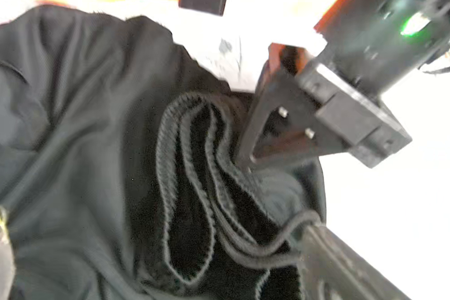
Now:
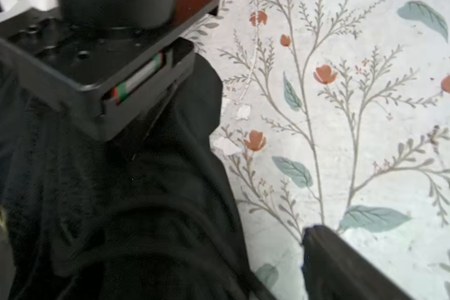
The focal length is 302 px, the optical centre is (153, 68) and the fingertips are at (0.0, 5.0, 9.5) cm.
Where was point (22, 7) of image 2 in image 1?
[234, 18]
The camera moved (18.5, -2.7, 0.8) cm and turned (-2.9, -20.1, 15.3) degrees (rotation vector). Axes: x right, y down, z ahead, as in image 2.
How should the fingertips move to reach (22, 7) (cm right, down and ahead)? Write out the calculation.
Match in image 1: (234, 18)
Lens distortion: small
Without the rotation = (234, 18) rotated by (2.9, 20.1, -15.3) degrees = (343, -47)
Shift in x = 343 − 22 = 321 px
Pixels from centre = 343 − 153 = 190 px
Depth = (focal length × move right − pixels from centre × move ahead) / shift = (302 × 18.5 − 190 × 0.8) / 321 = (5587 − 152) / 321 = 5435 / 321 = 16.9 cm
Right of the camera ≈ -7.4 cm
Down from the camera ≈ -3.2 cm
From the fingertips = (right, down, depth) − fingertips = (-7.4, -3.2, 16.9) − (0.0, 5.0, 9.5) = (-7.4, -8.2, 7.4) cm
Between the fingers? no
